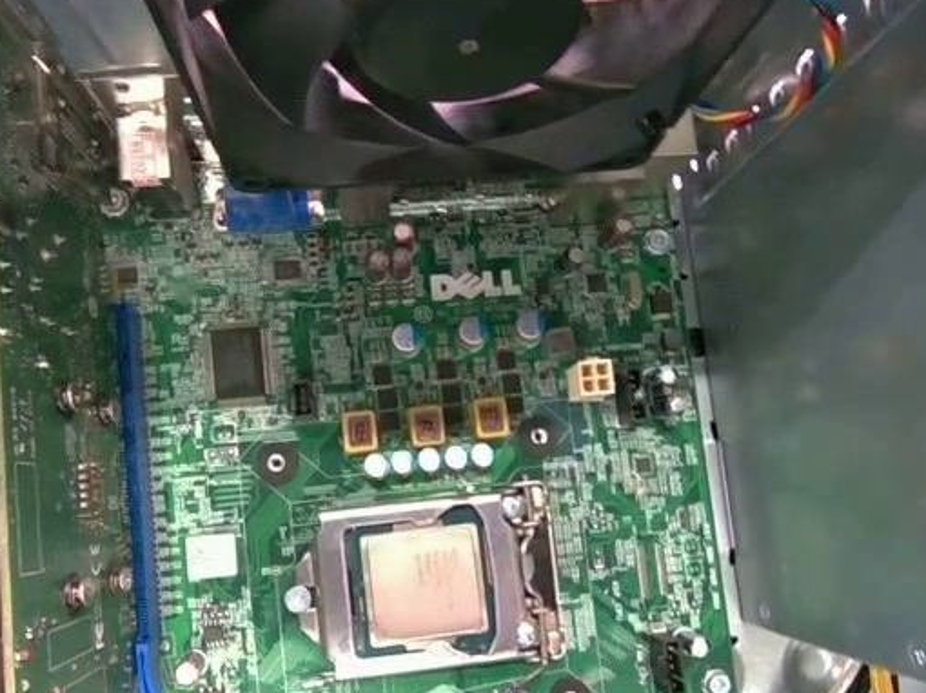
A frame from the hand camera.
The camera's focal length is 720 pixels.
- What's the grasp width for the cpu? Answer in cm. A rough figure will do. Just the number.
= 3
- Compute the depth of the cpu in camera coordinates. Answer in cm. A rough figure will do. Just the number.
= 20
